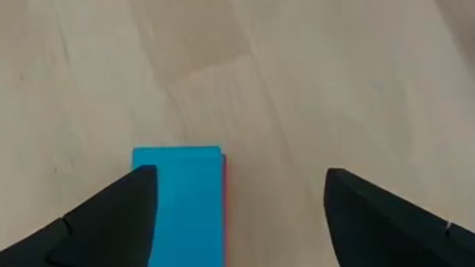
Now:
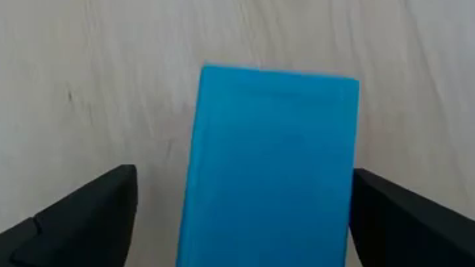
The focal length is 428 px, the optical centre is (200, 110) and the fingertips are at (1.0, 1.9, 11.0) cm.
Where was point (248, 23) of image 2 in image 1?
[167, 111]
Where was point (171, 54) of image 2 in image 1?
[120, 136]
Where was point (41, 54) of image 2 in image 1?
[33, 142]
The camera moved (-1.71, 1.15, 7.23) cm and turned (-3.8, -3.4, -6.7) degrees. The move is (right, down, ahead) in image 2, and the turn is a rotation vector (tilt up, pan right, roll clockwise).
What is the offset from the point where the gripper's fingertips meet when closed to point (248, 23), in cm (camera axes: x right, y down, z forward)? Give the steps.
Same point in image 1: (167, 111)
Lens distortion: small
With the camera's turn undone = (167, 111) rotated by (3.8, 3.4, 6.7) degrees = (194, 80)
Shift in y = 80 - 23 = 57 px
Pixels from centre = 80 - 110 = -30 px
Depth = (focal length · move down - pixels from centre · move ahead) / shift = (428 · 1.15 - (-30) · 7.23) / 57 = (492.2 - (-216.9)) / 57 = 709.1 / 57 = 12.4 cm
Right of the camera = (x - centre x) · depth / focal length = (248 - 200) · 12.4 / 428 = 1.4 cm
Down from the camera = (y - centre y) · depth / focal length = (23 - 110) · 12.4 / 428 = -2.5 cm
Offset = (right, down, depth) - fingertips = (1.4, -2.5, 12.4) - (1.0, 1.9, 11.0) = (0.4, -4.4, 1.4) cm
Between the fingers? no
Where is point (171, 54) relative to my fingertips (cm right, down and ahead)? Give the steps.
Same point in image 1: (120, 136)
Lens distortion: small
With the camera's turn undone = (120, 136) rotated by (3.8, 3.4, 6.7) degrees = (145, 100)
Shift in y = 100 - 54 = 46 px
Pixels from centre = 100 - 110 = -10 px
Depth = (focal length · move down - pixels from centre · move ahead) / shift = (428 · 1.15 - (-10) · 7.23) / 46 = (492.2 - (-72.3)) / 46 = 564.5 / 46 = 12.3 cm
Right of the camera = (x - centre x) · depth / focal length = (171 - 200) · 12.3 / 428 = -0.8 cm
Down from the camera = (y - centre y) · depth / focal length = (54 - 110) · 12.3 / 428 = -1.6 cm
Offset = (right, down, depth) - fingertips = (-0.8, -1.6, 12.3) - (1.0, 1.9, 11.0) = (-1.8, -3.5, 1.3) cm
Between the fingers? no
